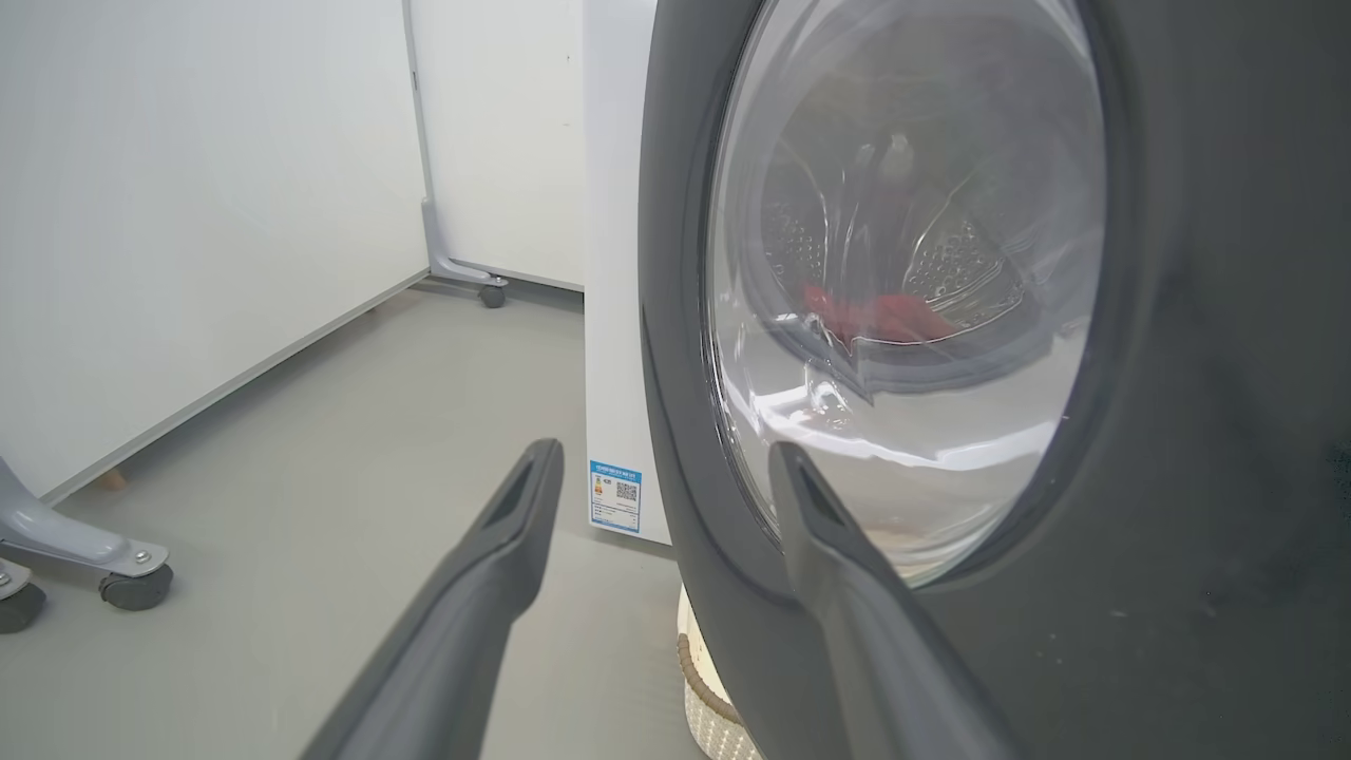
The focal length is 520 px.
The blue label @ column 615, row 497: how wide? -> 6.1 cm
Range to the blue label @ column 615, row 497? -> 60.0 cm
